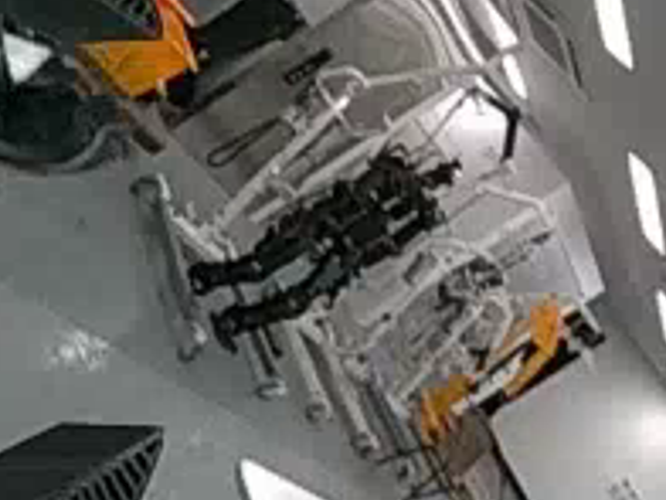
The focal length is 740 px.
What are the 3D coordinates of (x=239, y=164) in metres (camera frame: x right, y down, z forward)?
(-0.610, -0.576, 5.073)

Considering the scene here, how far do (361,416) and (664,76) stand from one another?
111.15 inches

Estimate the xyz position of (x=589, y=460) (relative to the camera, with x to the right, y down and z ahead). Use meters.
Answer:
(2.703, 2.222, 7.545)

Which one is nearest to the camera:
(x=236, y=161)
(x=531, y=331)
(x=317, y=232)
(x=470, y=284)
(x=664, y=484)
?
(x=317, y=232)

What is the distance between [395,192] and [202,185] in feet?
5.878

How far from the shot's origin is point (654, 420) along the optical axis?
7481mm

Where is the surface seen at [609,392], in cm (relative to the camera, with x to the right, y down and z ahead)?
(293.8, 151.8, 756.2)

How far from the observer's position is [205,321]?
3.462 meters

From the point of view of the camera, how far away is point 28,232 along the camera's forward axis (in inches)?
103.75

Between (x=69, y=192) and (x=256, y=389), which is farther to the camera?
(x=256, y=389)

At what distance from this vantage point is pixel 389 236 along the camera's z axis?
347.0cm

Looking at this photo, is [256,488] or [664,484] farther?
[664,484]

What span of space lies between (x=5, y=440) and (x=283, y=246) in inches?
62.80

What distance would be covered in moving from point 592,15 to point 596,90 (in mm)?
827

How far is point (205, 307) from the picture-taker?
3.573 metres

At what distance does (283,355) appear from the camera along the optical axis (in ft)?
13.864

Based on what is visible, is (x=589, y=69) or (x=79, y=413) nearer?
(x=79, y=413)

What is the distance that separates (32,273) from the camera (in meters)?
2.490

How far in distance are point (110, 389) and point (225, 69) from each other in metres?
3.138

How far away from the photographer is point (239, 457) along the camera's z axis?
118.90 inches

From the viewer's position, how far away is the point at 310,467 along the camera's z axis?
142.76 inches

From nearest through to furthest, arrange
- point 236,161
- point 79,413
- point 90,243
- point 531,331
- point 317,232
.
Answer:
point 79,413
point 90,243
point 317,232
point 236,161
point 531,331

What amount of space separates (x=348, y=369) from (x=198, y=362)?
7.047ft
